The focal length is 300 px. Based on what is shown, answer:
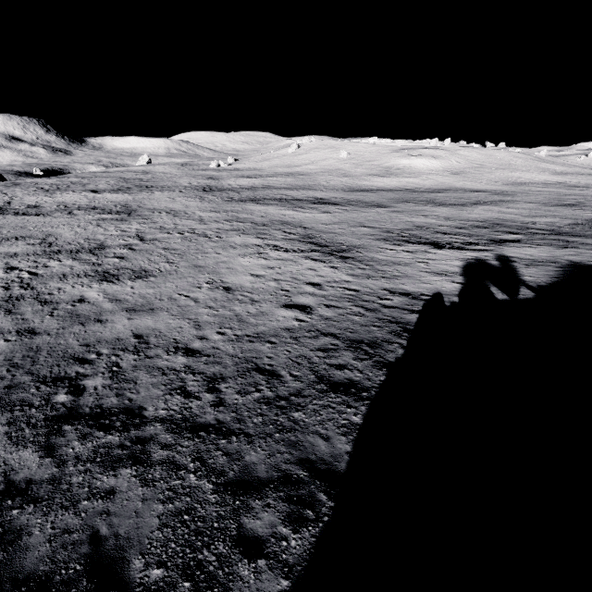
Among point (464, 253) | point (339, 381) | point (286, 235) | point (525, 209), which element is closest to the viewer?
point (339, 381)

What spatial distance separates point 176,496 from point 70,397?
5.56 metres

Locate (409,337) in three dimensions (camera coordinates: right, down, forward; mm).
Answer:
(4480, 1627, 11703)

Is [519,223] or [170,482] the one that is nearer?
[170,482]

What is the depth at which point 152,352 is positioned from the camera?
37.0 ft

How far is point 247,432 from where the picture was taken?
753 cm

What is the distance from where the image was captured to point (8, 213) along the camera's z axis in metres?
35.2

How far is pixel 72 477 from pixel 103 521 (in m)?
1.65

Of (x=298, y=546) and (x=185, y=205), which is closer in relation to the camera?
(x=298, y=546)

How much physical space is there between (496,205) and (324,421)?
157 ft

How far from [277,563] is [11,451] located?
7232 mm

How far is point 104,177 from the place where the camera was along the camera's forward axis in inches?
2987

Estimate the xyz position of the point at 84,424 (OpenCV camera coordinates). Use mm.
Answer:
(-5796, 3513, 8117)

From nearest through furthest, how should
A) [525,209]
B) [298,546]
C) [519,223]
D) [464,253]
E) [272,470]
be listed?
[298,546] < [272,470] < [464,253] < [519,223] < [525,209]

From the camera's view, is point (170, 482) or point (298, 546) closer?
point (298, 546)

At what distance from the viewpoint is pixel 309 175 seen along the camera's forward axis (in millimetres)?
77562

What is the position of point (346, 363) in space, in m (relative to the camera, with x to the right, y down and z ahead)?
(1.75, 2.33, 10.27)

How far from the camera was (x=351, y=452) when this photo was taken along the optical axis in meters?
6.78

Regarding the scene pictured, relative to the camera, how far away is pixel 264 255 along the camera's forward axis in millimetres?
22016

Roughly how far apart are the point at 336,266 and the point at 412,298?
19.9 ft

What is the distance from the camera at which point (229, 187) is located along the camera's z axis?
199 ft

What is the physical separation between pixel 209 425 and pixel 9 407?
622 centimetres

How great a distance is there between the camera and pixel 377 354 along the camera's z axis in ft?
35.0
